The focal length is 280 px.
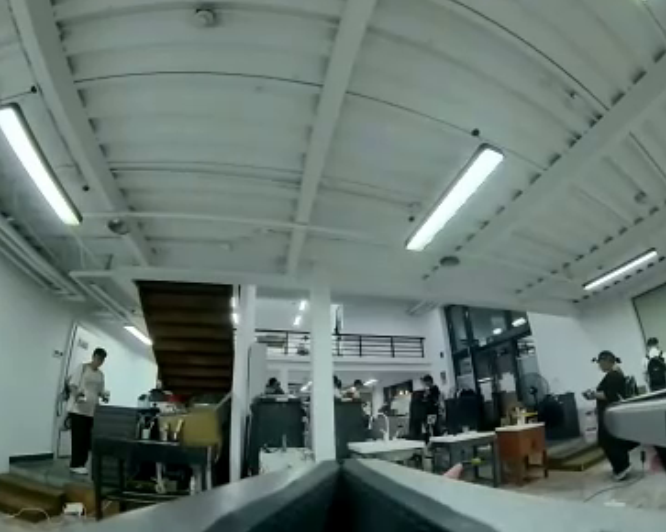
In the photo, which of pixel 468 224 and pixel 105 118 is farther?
pixel 468 224

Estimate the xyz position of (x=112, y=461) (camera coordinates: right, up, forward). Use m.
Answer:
(-2.265, -1.862, 1.910)

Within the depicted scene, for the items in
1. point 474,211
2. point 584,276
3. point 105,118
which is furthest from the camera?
point 584,276

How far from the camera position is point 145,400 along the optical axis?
2.766 meters

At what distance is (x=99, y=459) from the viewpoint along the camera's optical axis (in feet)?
4.919

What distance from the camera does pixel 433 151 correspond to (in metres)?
2.064

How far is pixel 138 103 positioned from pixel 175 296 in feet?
8.488

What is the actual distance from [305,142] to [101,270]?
2.794 metres

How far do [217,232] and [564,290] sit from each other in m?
5.311

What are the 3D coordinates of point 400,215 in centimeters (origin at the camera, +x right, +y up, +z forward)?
(66.3, 50.7, 272.9)

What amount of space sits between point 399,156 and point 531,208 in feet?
4.283

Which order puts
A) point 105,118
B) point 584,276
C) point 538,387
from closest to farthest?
point 105,118
point 584,276
point 538,387

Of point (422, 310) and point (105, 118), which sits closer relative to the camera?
point (105, 118)

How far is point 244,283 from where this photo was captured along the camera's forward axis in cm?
321.5

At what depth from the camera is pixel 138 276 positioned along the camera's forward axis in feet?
9.659

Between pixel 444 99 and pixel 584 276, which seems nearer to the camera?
pixel 444 99

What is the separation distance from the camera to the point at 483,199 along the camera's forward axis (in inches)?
97.64

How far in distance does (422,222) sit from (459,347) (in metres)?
3.642

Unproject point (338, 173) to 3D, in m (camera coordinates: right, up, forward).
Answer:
(0.044, 0.759, 2.273)

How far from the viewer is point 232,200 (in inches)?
98.83

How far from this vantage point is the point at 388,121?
1.870 meters

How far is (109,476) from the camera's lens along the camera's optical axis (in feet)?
6.000

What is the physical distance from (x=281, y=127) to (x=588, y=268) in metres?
4.416
